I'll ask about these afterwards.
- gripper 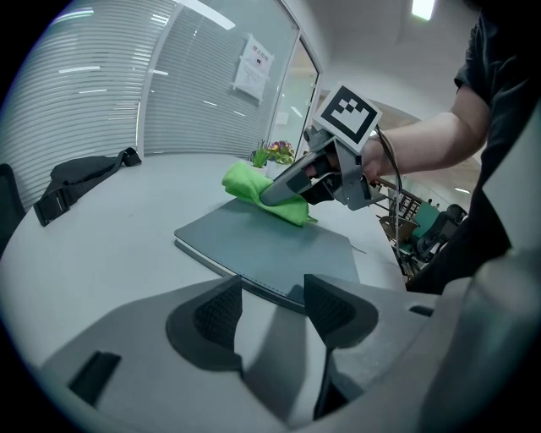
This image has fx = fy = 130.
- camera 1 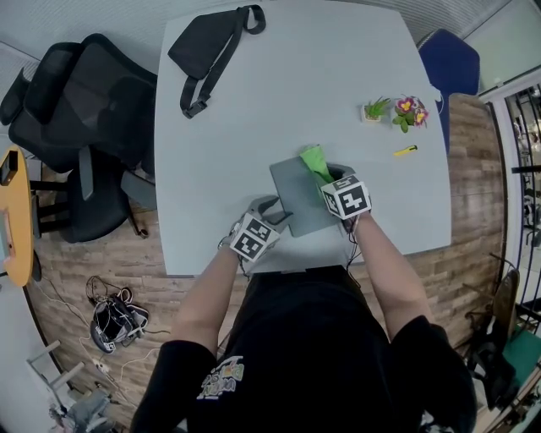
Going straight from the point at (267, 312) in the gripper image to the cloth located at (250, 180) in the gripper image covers 16.0 centimetres.
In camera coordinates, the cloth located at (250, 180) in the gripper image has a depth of 17.7 centimetres.
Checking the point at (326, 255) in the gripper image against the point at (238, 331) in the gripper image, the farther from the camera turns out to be the point at (326, 255) in the gripper image.
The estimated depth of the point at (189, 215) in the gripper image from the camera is 17.7 centimetres.
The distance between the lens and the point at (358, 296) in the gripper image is 4.7 centimetres.
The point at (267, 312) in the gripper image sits 9.0 centimetres from the camera.
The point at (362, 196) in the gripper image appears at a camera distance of 15.4 centimetres.
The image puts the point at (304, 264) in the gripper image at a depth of 13.1 centimetres.
